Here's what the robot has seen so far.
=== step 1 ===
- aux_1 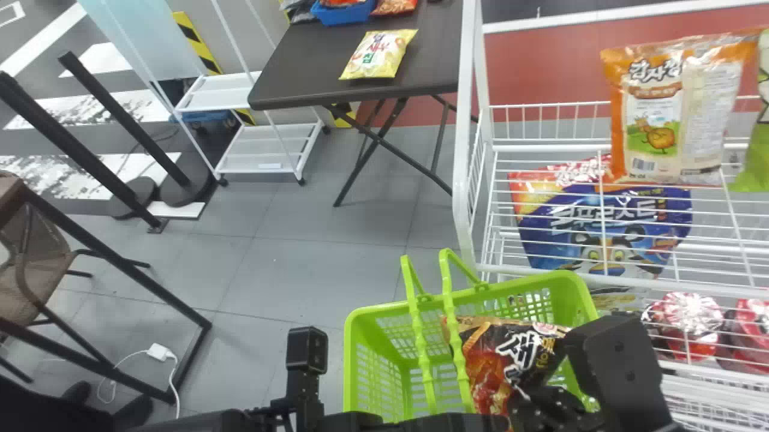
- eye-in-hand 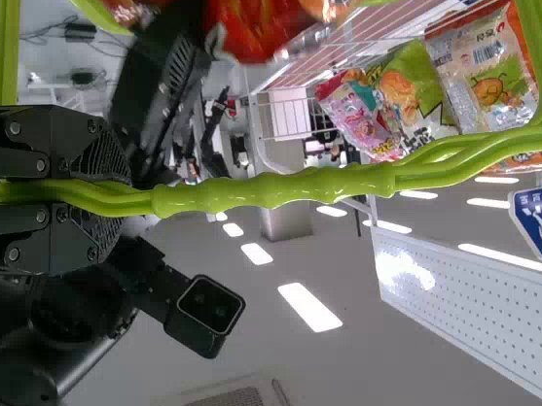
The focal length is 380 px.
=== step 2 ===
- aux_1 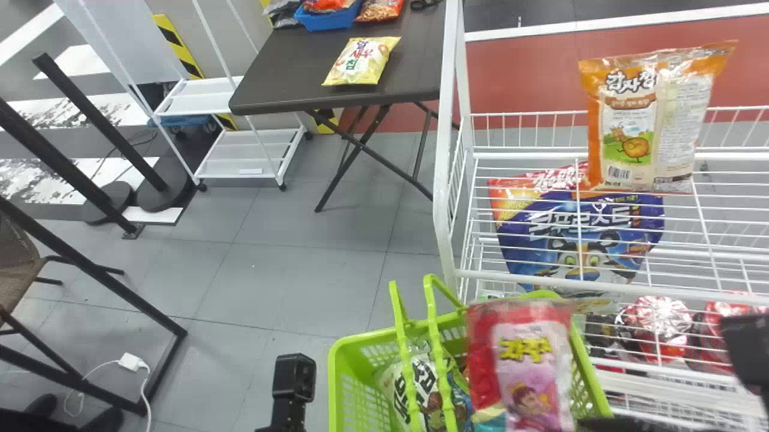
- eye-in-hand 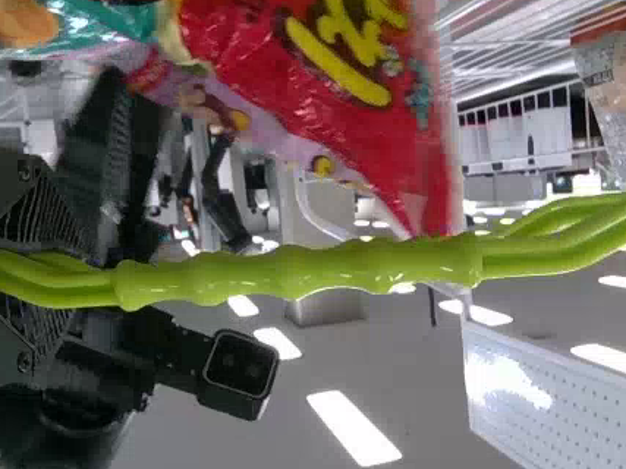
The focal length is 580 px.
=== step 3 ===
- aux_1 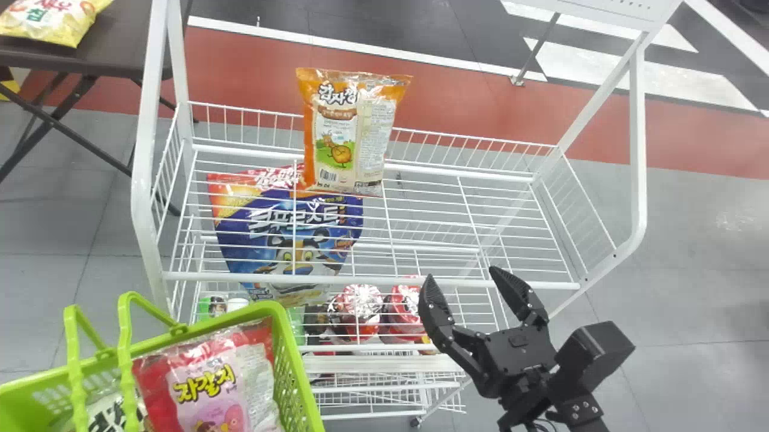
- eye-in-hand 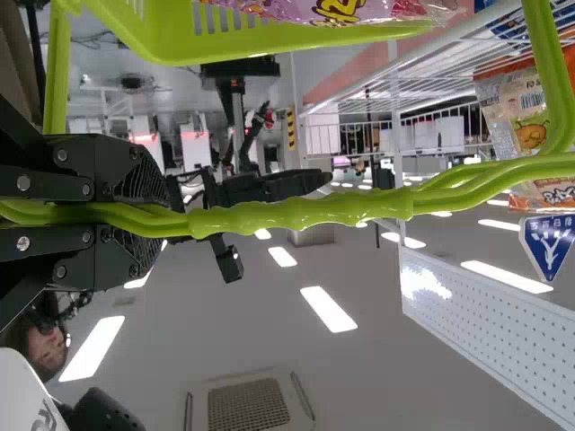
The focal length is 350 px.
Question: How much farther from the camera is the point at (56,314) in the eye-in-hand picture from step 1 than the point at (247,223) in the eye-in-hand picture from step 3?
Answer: 6.9 inches

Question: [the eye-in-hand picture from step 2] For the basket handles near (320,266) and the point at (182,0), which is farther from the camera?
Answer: The point at (182,0)

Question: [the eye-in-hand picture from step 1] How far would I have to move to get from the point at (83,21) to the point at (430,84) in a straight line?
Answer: 102.3 inches

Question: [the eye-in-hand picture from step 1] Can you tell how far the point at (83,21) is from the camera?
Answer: 96.0 inches

